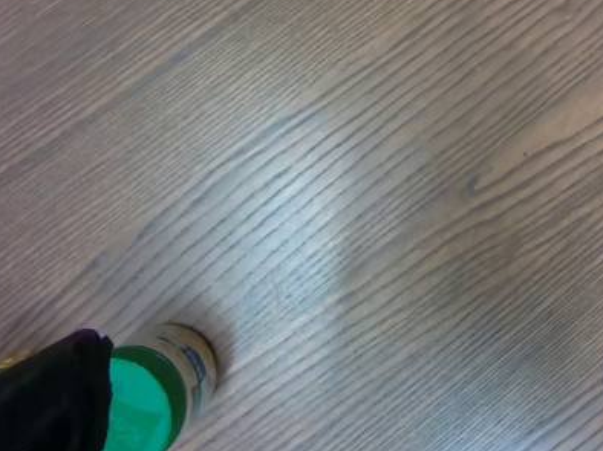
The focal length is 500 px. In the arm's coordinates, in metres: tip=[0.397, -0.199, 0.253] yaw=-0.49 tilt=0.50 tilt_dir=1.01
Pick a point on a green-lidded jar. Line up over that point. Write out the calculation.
Green-lidded jar: pixel (150, 386)
Going straight down, the gripper lands at: (359, 251)
Error right in the picture ≈ -0.111 m
Error up in the picture ≈ -0.065 m
Picture right, in the arm's axes = (cos(yaw), sin(yaw)) = (cos(-0.49), sin(-0.49)) = (0.882, -0.471)
Picture up, in the arm's axes = (-sin(yaw), cos(yaw)) = (0.471, 0.882)
Move = error right · picture right + error up · picture up = -0.111 · (0.882, -0.471) + (-0.065) · (0.471, 0.882) = (-0.129, -0.005) m
Target = tip + move = (0.397, -0.199) + (-0.129, -0.005) = (0.268, -0.204) m
Length of the move = √((-0.129)² + (-0.005)²) = 0.129 m
Lined up before moving (within 0.02 m)? 0.129 ≥ 0.02, so no
